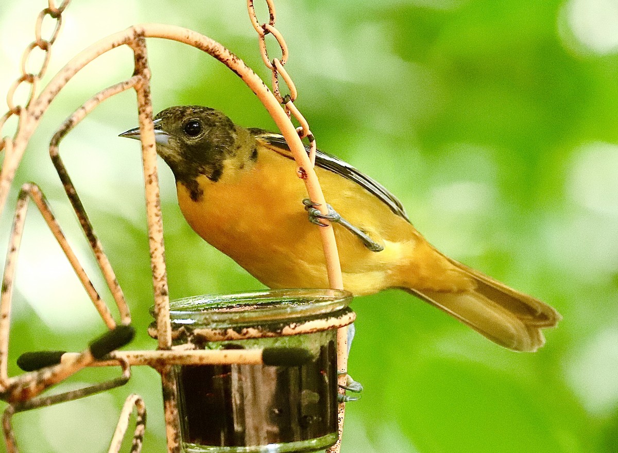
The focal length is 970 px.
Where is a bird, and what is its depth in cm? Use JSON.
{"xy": [287, 229], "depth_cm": 42.3}
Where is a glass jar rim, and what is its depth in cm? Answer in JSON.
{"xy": [256, 307], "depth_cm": 32.8}
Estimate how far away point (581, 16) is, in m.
0.52
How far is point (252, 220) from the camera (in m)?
0.42
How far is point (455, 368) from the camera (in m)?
0.52
